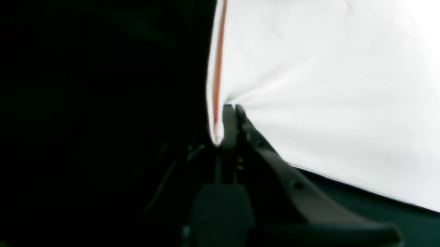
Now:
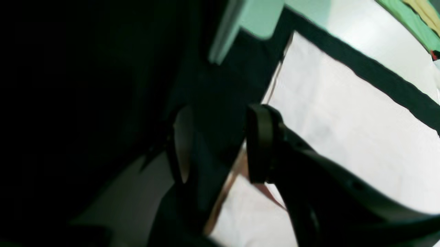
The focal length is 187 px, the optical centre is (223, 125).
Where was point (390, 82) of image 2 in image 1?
out of view
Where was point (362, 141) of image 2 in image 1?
out of view
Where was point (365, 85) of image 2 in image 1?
out of view
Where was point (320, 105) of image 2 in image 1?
out of view
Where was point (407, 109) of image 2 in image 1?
out of view
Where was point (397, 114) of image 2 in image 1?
out of view
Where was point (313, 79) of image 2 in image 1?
out of view
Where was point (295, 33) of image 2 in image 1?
out of view
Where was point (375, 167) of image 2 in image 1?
out of view
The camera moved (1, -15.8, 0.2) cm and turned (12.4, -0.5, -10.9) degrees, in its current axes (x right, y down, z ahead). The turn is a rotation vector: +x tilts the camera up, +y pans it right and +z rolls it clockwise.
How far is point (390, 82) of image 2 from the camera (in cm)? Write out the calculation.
In image 1: out of view, so can't triangulate
Depth ≈ 35.0 cm
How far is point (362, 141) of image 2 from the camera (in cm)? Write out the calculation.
In image 1: out of view, so can't triangulate
Depth ≈ 28.8 cm
